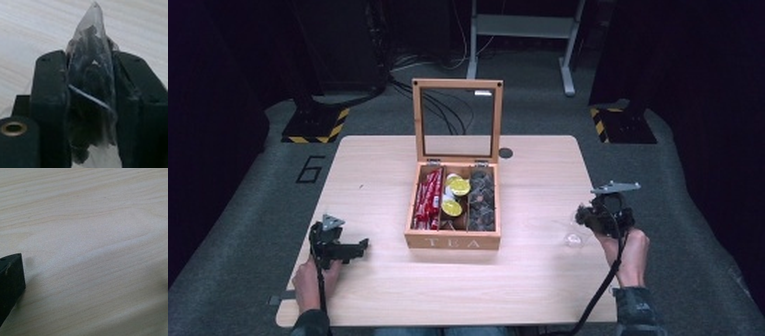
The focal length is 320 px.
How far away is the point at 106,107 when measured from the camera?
0.091 m

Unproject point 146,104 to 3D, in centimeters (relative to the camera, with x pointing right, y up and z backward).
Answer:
(1.4, -0.5, -7.6)

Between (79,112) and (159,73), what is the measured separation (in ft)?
0.567

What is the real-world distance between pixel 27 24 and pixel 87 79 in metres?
0.173

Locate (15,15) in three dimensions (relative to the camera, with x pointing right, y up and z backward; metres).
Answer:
(-0.055, 0.055, -0.254)

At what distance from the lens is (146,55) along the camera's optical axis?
25.9 cm

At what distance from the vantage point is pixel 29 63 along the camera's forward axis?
0.796ft

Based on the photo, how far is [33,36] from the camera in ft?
0.821

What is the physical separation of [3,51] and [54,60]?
152 millimetres

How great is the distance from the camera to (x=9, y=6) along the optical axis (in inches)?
10.06

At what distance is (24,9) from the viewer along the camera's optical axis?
257 mm

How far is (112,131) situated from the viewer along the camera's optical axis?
0.301 ft

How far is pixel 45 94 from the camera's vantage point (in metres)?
0.080

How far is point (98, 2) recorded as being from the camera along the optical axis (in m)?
0.269

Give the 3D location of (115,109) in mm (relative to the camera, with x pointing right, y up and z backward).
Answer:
(8, -7, -90)
